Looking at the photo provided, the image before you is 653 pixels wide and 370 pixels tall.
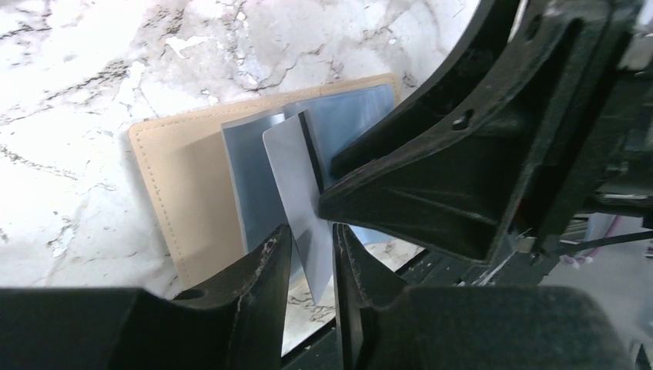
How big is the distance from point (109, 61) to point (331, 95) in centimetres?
10.7

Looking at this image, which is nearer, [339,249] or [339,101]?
[339,249]

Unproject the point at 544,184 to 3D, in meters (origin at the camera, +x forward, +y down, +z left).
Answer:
(0.127, -0.002, -0.082)

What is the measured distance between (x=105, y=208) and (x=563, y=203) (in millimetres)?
183

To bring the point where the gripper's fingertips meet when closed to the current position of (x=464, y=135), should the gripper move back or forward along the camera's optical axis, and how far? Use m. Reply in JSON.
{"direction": "back", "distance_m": 0.034}

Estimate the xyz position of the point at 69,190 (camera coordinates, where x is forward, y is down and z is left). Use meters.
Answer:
(0.133, 0.001, 0.105)

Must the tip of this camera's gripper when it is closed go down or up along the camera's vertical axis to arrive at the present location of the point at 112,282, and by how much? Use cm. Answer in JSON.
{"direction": "down", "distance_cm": 2.2}

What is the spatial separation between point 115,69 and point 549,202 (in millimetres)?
181

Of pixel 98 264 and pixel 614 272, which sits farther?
pixel 614 272

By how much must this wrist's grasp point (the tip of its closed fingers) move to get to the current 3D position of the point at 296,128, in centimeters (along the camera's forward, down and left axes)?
(0.8, -4.7, 0.9)

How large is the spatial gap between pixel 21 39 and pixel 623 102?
0.203 meters

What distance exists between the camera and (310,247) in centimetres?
16.6

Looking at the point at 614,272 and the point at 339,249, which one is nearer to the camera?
the point at 339,249

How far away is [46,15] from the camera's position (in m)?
0.124

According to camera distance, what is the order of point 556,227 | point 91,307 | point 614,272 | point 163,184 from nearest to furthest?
point 91,307, point 556,227, point 163,184, point 614,272

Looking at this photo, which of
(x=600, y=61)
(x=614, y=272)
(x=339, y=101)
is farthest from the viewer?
(x=614, y=272)

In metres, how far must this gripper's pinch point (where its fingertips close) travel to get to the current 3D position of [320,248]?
0.032

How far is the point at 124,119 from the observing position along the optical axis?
0.462ft

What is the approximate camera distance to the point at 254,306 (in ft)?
0.241

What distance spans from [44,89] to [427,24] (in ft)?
0.731

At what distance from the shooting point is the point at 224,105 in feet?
0.536

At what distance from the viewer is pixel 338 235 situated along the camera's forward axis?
0.126m

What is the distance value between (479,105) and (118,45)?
144 millimetres

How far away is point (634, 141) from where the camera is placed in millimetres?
113

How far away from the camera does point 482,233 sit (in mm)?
141

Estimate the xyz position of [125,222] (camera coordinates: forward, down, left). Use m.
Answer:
(0.145, 0.015, 0.089)

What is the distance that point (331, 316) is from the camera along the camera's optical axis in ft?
0.702
